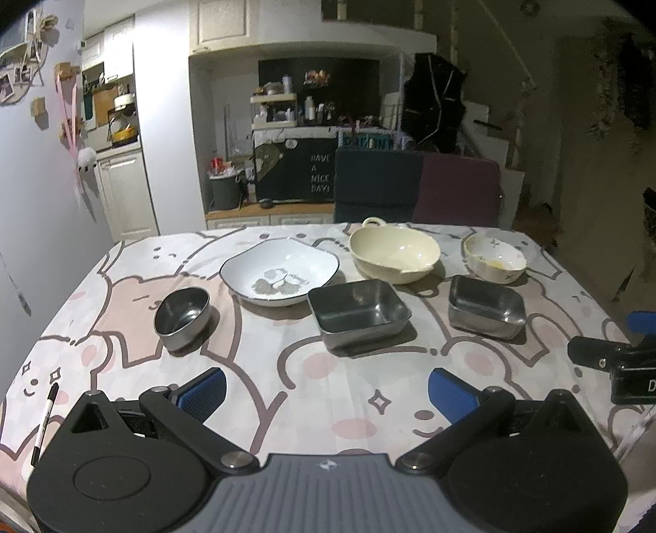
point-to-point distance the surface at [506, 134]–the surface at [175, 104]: 2.52 m
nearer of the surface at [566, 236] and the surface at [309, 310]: The surface at [309, 310]
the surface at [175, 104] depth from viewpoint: 1.63 m
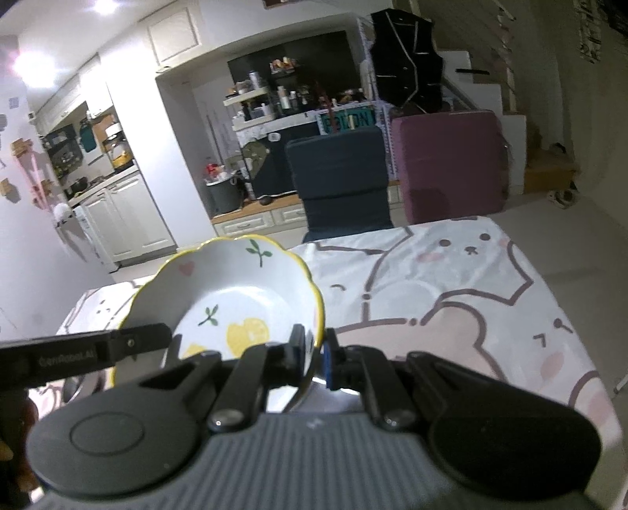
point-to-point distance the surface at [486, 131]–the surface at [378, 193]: 1.14 m
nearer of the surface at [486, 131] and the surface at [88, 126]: The surface at [486, 131]
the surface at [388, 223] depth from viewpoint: 1.25 m
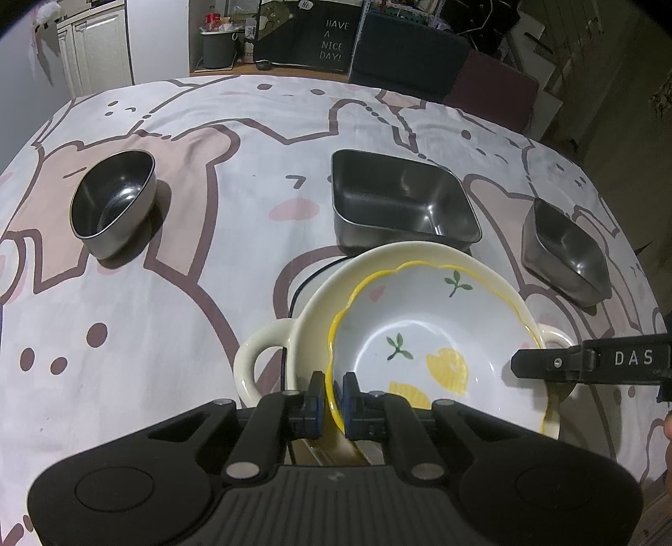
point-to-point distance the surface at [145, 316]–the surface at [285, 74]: 2.02 m
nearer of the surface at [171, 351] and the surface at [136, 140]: The surface at [171, 351]
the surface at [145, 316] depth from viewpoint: 0.21 m
